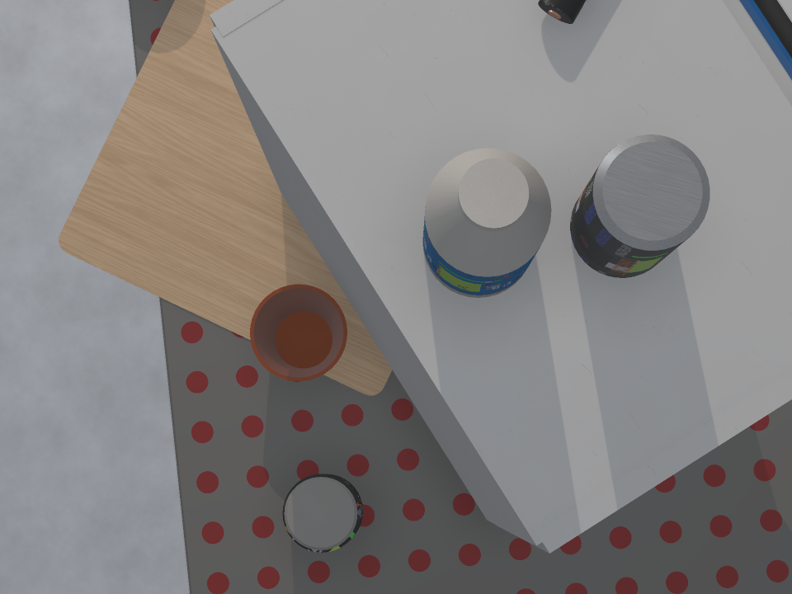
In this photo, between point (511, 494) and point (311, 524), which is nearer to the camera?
point (511, 494)

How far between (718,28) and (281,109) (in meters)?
0.231

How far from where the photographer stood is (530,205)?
89.0cm

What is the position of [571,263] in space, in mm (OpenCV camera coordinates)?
(90, -17, 1041)

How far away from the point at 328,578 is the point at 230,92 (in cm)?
40.7

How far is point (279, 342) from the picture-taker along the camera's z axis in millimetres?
1649

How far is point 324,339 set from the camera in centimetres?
164.9

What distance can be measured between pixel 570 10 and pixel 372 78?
10.8 cm

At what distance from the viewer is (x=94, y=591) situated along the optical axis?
2.294 m

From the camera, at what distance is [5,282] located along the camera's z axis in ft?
7.630

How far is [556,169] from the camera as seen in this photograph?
104.5cm

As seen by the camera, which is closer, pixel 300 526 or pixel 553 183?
pixel 553 183

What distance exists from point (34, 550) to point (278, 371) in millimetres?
826

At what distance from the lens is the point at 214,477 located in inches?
64.76

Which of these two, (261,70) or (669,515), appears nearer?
(261,70)

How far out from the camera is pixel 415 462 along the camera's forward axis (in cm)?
164.5

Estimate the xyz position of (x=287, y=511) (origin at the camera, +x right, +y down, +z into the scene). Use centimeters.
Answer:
(-8.2, 16.3, 152.9)
